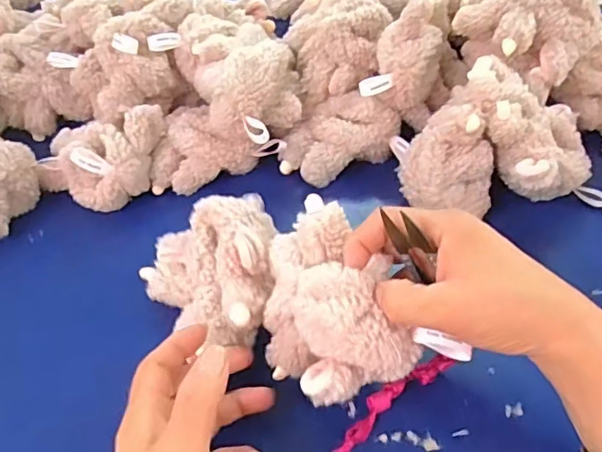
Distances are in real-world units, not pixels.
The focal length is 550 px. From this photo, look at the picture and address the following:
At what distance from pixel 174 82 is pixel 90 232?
6.48 inches

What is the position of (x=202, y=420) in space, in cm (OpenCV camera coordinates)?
(-4.9, 9.8, 27.7)

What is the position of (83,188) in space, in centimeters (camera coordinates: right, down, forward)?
(-19.8, -3.5, 50.4)

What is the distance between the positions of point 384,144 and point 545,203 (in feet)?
0.486

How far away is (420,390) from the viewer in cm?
37.2

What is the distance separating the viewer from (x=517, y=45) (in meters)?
0.462

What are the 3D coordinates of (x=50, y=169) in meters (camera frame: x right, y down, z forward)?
(-0.238, -0.054, 0.525)

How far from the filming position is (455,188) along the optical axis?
454 millimetres

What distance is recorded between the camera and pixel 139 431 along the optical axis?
29.3 cm

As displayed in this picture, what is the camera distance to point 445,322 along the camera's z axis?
0.297 metres

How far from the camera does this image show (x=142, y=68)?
513 mm

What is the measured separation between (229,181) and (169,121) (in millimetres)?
80

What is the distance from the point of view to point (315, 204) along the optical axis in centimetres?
35.0

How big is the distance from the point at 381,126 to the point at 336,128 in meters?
0.041

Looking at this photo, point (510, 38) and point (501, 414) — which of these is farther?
point (510, 38)

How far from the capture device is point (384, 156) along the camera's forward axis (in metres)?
0.516

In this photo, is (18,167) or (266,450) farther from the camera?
(18,167)

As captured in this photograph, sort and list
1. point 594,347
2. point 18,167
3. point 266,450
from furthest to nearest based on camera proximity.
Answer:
1. point 18,167
2. point 266,450
3. point 594,347

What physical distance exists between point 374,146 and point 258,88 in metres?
0.117

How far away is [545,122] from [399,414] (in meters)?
0.261

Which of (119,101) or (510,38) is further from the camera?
(119,101)

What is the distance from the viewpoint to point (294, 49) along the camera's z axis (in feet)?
1.803

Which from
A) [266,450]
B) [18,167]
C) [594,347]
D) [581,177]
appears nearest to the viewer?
[594,347]
